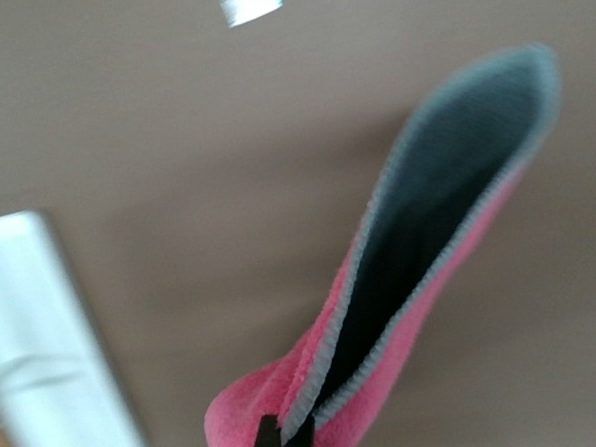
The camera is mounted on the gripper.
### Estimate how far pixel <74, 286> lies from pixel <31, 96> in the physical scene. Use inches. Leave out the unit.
5.7

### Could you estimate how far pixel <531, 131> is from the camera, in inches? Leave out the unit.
10.9

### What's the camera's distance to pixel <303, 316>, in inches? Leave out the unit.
15.7

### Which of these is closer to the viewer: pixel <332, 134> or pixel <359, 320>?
pixel <359, 320>

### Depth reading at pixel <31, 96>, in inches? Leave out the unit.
14.5

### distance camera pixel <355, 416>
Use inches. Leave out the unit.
6.3

